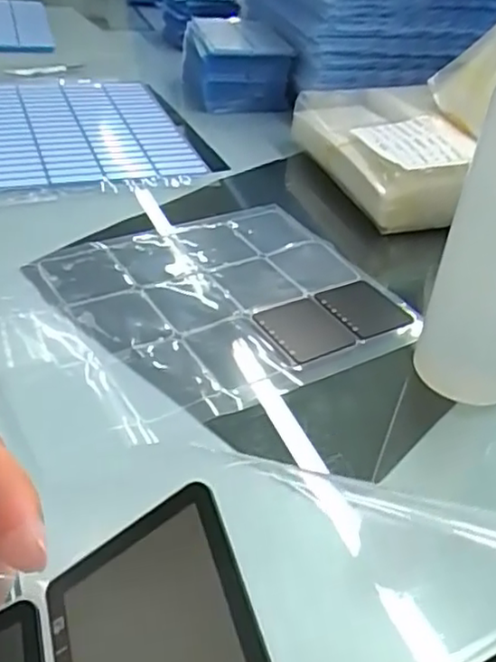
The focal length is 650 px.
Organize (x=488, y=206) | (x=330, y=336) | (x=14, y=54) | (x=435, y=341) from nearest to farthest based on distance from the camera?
1. (x=488, y=206)
2. (x=435, y=341)
3. (x=330, y=336)
4. (x=14, y=54)

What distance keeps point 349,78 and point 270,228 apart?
0.860 feet

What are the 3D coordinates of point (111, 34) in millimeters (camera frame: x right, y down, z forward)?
(-215, -467, 1010)

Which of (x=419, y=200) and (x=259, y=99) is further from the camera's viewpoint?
(x=259, y=99)

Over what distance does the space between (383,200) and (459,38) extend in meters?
0.29

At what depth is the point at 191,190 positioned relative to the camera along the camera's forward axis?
1.901 ft

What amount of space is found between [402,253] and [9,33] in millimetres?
746

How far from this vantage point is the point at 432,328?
0.39 m

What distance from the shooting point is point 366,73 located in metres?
0.70

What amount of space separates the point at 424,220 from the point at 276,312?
175 mm

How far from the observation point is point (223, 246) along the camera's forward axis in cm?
51.4

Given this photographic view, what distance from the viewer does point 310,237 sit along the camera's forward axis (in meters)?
0.52

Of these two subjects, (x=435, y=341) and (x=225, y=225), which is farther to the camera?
(x=225, y=225)

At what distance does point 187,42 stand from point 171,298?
18.79 inches

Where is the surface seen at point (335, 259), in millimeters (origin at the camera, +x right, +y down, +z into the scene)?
(67, -55, 499)

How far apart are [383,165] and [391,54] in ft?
0.73

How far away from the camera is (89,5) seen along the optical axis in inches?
40.53

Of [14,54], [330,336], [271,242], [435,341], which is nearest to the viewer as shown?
[435,341]

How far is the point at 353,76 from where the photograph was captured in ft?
2.28

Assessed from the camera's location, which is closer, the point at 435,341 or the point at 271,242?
the point at 435,341

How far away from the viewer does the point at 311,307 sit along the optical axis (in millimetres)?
453

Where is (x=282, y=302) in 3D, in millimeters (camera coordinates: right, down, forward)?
(24, -20, 461)

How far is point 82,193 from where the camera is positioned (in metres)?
0.54
